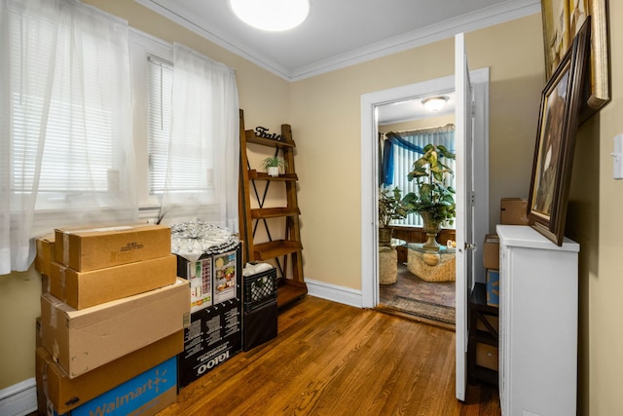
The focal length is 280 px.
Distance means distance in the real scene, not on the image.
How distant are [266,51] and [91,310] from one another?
103 inches

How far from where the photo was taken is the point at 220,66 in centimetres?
245

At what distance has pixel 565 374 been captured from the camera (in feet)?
3.91

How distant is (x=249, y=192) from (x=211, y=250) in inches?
40.3

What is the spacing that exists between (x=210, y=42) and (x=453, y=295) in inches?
141

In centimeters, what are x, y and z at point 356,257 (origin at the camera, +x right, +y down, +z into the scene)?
(47, 52, 295)

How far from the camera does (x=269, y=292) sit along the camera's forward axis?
2291mm

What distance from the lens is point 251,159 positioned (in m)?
2.93

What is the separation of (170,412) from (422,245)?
11.8ft

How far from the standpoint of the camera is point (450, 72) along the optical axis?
7.85 ft

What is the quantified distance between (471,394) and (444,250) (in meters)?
2.32

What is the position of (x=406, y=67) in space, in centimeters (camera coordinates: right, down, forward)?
(88, -130, 261)

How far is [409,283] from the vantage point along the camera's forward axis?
3.69m

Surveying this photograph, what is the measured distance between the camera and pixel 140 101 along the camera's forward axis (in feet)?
6.59

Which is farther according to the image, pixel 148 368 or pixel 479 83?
pixel 479 83

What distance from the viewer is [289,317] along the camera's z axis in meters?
2.70

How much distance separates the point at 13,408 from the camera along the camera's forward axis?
1.49 metres

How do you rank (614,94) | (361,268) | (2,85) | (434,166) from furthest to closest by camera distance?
(434,166), (361,268), (2,85), (614,94)

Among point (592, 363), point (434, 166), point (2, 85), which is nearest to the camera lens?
point (592, 363)

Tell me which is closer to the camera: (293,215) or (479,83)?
(479,83)

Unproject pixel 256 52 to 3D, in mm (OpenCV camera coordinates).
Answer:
(-552, -1564, 2832)

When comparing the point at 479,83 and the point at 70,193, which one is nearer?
the point at 70,193

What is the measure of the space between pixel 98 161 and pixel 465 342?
96.7 inches
